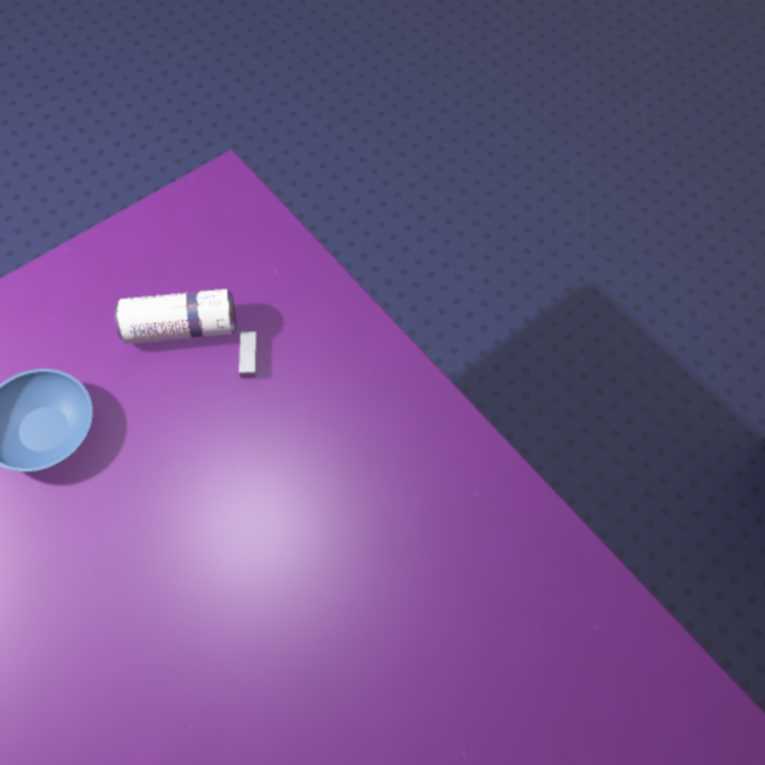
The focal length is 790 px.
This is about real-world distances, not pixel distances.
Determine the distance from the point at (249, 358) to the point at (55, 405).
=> 8.9 inches
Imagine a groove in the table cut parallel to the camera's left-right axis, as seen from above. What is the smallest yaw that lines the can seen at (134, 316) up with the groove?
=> 8°
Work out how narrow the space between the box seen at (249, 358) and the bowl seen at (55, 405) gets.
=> 6.6 inches
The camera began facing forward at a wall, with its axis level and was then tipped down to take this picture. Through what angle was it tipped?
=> 64°
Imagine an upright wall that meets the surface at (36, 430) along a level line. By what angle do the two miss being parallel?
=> 90°
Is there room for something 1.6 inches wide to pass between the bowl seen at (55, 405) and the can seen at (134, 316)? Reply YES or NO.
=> YES
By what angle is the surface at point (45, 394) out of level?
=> 32°
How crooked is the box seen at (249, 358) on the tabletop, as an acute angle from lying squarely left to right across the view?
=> 87°
